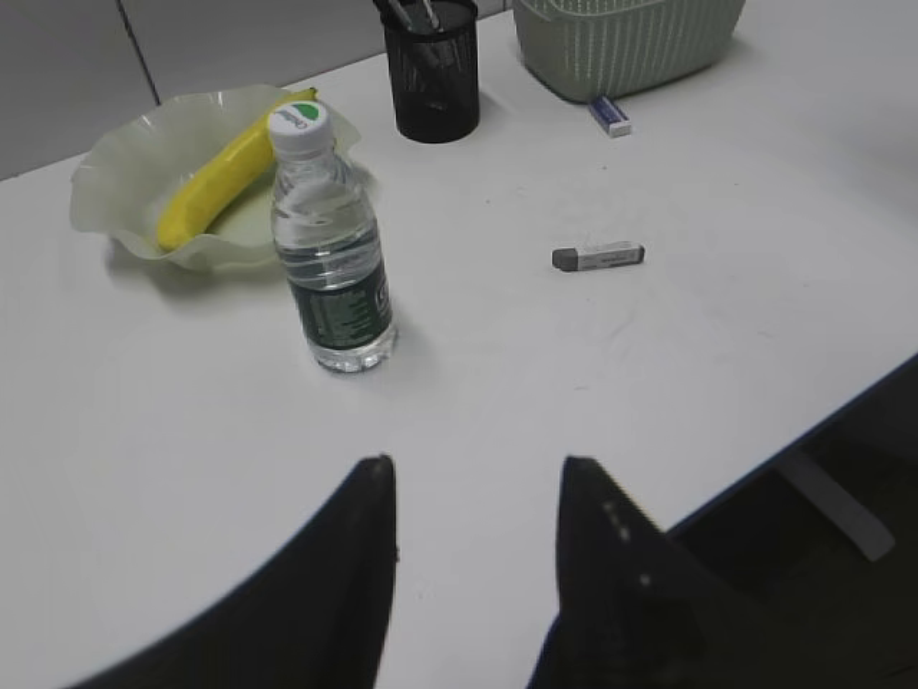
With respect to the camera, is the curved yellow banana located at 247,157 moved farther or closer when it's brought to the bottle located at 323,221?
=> closer
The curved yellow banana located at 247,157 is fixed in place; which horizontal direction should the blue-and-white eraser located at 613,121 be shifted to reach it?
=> left
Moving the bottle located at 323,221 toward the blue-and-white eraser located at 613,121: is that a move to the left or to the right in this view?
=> right
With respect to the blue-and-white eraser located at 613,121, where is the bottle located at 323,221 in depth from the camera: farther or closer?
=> closer
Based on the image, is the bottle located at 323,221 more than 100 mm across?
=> No.
